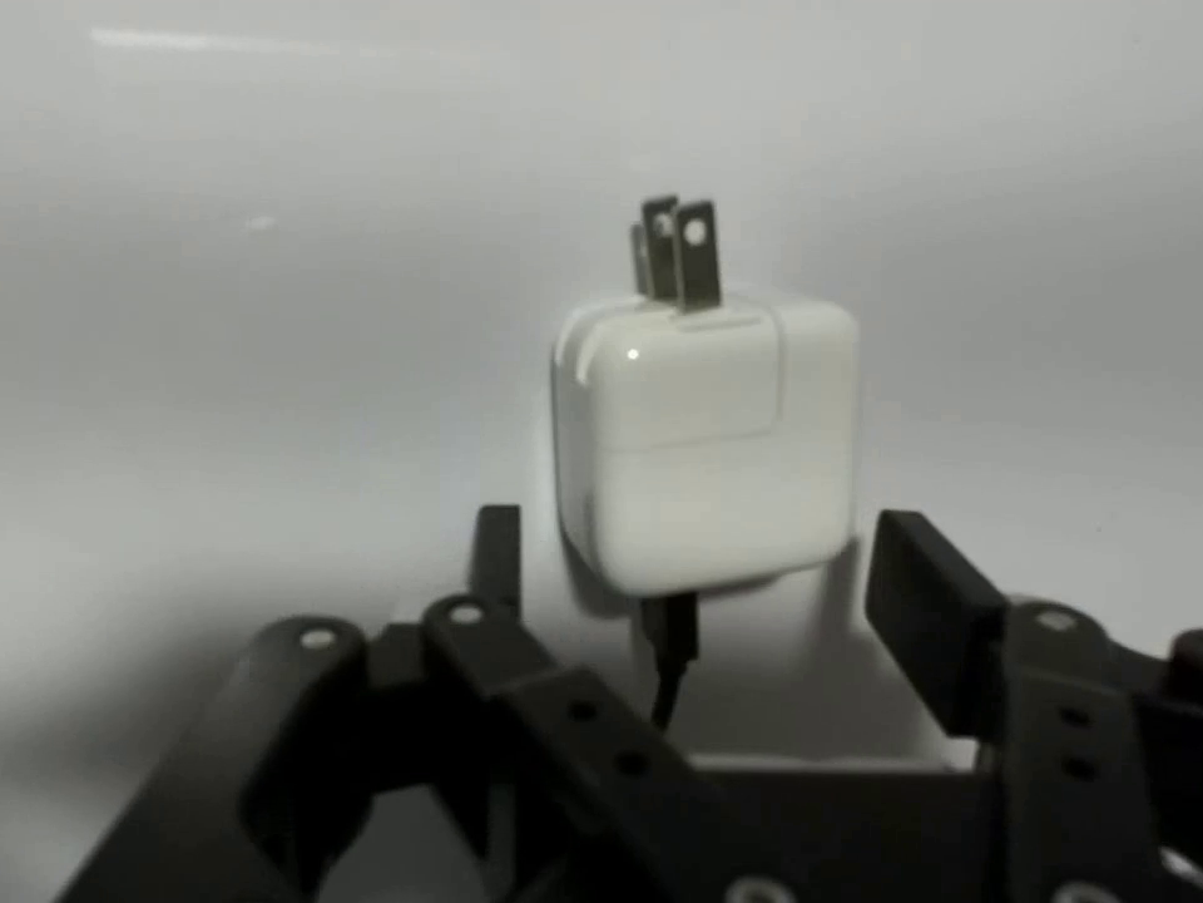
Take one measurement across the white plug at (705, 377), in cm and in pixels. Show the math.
Real size ≈ 6.1 cm
Edges: (701, 204), (710, 586)
Size in pixels = √((710 - 701)² + (586 - 204)²) = 382 px
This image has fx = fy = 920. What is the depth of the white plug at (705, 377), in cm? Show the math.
Distance = focal length × real size / size in pixels = 920 × 6.1 / 382 = 14.7 cm
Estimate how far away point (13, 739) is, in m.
0.16
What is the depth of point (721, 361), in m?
0.14
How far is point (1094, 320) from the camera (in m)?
0.19
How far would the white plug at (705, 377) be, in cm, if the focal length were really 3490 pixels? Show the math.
Distance = focal length × real size / size in pixels = 3490 × 6.1 / 382 = 55.7 cm
